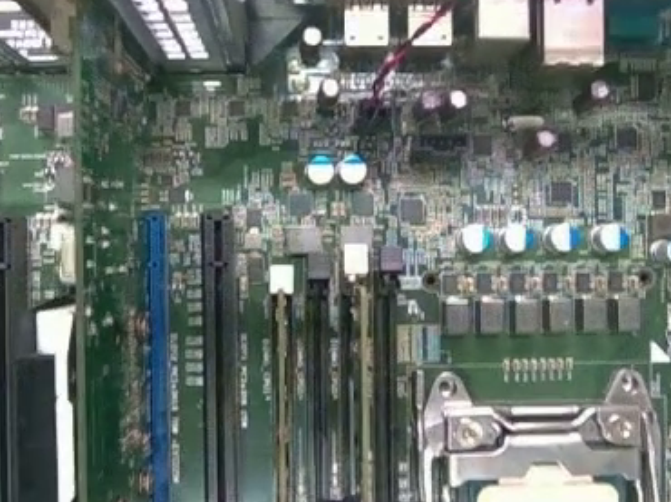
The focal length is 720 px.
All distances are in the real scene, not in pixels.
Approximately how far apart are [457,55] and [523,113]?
0.028 m

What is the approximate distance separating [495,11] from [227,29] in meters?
0.071

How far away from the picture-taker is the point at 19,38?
0.608 feet

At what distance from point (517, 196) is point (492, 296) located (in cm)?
3.1

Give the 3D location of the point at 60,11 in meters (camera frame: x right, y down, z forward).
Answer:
(-0.057, -0.049, 0.147)

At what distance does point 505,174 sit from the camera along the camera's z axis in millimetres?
219

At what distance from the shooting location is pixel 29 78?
212 millimetres

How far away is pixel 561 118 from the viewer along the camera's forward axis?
22.1 centimetres

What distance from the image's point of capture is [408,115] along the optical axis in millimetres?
217

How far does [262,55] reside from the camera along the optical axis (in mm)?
215

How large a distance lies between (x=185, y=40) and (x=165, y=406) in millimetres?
104

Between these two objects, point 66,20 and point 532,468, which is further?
point 532,468

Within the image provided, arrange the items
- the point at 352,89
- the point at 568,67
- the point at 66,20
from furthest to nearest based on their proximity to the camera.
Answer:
the point at 352,89 > the point at 568,67 > the point at 66,20

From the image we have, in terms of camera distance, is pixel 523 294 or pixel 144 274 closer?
pixel 144 274

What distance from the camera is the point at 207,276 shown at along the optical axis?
0.681 ft

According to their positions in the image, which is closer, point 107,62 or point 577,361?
point 107,62

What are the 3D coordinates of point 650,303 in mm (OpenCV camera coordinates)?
(97, 16, 221)

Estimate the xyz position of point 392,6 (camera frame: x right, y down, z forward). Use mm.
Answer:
(16, -70, 207)

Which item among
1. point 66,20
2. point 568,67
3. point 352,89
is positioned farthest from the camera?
point 352,89

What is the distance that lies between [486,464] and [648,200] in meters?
0.095

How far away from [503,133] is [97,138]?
4.83 inches

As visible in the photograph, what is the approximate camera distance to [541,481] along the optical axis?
0.694 feet

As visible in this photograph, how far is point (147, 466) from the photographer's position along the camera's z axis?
0.636ft
